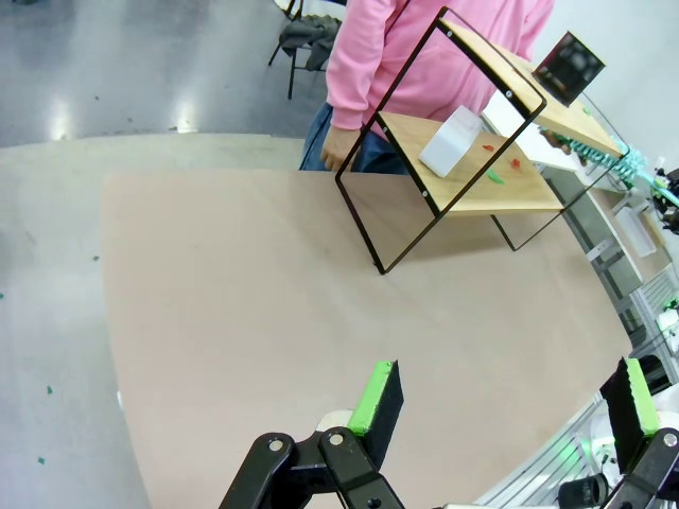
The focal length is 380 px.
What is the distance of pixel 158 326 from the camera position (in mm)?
430

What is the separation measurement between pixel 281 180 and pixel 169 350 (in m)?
0.401

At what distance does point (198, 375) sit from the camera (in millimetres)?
429

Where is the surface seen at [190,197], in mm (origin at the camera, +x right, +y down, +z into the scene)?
(-250, -122, 569)

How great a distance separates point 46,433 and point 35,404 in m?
0.095

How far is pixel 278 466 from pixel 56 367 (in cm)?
127.7

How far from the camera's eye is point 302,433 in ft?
1.517

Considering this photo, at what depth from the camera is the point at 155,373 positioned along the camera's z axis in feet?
1.283

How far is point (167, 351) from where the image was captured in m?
0.418

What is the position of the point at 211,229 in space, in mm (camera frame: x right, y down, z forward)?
(-210, -69, 565)

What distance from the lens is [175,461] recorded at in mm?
346

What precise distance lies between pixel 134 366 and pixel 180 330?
0.085 m

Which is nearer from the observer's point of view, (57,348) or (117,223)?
(117,223)

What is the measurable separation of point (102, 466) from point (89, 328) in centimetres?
45.8

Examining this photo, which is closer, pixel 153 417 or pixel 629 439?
pixel 629 439

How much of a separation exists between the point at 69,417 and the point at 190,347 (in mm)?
875

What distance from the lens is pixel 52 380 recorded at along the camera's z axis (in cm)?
92.3

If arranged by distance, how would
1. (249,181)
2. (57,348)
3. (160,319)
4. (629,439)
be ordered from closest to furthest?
(629,439) → (160,319) → (249,181) → (57,348)

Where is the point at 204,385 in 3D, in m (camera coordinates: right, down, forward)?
(-0.173, 0.134, 0.427)

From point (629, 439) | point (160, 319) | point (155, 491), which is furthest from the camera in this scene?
point (160, 319)

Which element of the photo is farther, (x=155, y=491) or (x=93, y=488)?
(x=93, y=488)

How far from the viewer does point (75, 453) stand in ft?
2.814

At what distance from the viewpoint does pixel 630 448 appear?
0.085 m
